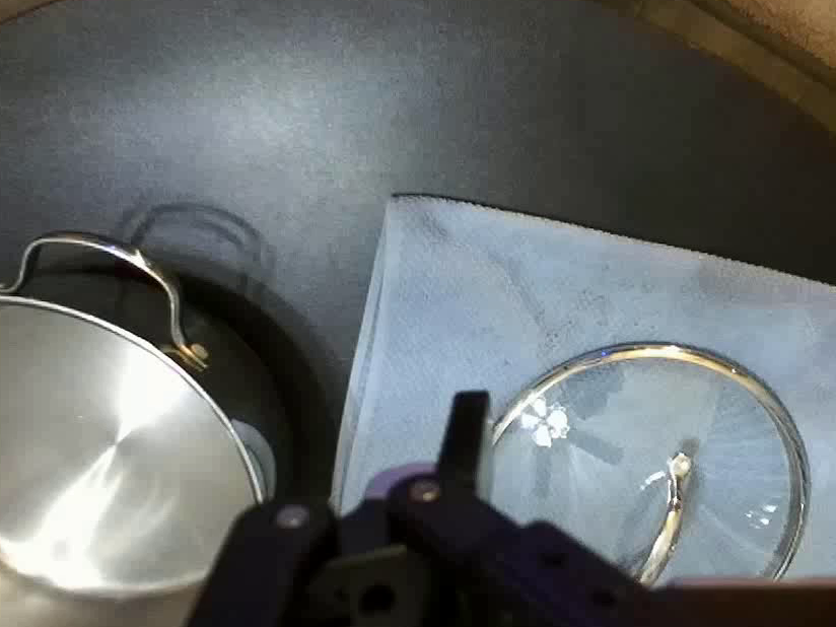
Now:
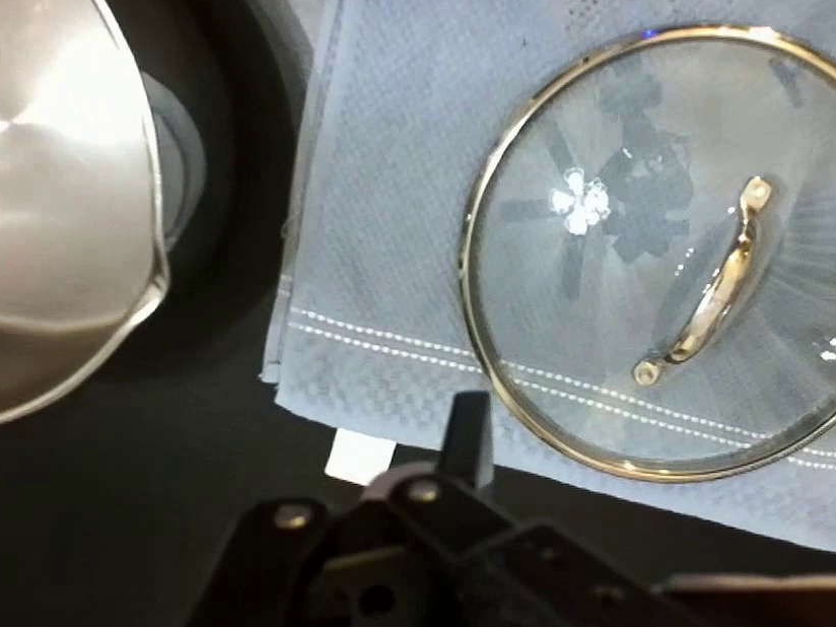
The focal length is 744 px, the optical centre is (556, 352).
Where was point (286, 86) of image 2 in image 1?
[329, 401]
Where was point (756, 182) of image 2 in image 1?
[680, 457]
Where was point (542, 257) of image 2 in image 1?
[526, 506]
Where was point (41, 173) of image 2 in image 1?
[137, 476]
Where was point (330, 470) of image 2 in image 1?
out of view
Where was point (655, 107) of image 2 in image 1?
[604, 399]
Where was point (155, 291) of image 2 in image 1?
hidden
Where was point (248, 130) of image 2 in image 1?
[299, 432]
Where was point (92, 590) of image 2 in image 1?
out of view
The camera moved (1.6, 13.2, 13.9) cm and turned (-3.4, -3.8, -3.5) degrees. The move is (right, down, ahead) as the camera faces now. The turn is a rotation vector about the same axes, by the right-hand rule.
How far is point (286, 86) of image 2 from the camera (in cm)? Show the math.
In image 1: (329, 401)
Lens distortion: small
Without the rotation = (329, 401) rotated by (3.4, 3.8, 3.5) degrees = (381, 344)
Disparity in y = 344 - 86 = 258 px
Pixels from centre = 344 - 352 = -8 px
Depth = (focal length · move down - pixels from centre · move ahead) / disparity = (744 · 13.2 - (-8) · 13.9) / 258 = (9820.8 - (-111.2)) / 258 = 9932 / 258 = 38.5 cm
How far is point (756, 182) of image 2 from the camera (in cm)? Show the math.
In image 1: (680, 457)
Lens distortion: small
Without the rotation = (680, 457) rotated by (3.4, 3.8, 3.5) degrees = (725, 422)
Disparity in y = 422 - 182 = 240 px
Pixels from centre = 422 - 352 = 70 px
Depth = (focal length · move down - pixels from centre · move ahead) / disparity = (744 · 13.2 - 70 · 13.9) / 240 = (9820.8 - 973) / 240 = 8847.8 / 240 = 36.9 cm
